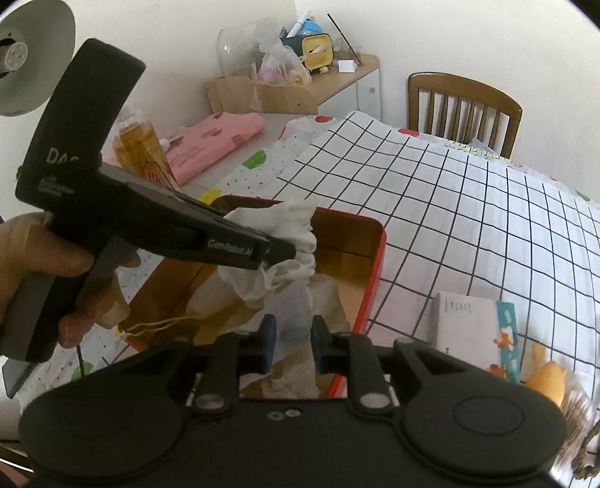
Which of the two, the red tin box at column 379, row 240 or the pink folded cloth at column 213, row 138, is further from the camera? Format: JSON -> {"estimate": "pink folded cloth"}
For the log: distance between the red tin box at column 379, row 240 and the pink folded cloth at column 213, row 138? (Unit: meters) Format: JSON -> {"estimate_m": 0.449}
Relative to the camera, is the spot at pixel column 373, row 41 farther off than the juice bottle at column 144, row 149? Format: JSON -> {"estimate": true}
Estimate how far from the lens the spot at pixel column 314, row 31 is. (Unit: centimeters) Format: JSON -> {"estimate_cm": 82.2}
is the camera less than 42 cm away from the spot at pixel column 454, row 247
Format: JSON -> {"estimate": true}
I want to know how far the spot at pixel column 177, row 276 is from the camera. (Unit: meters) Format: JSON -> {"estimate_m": 0.265}
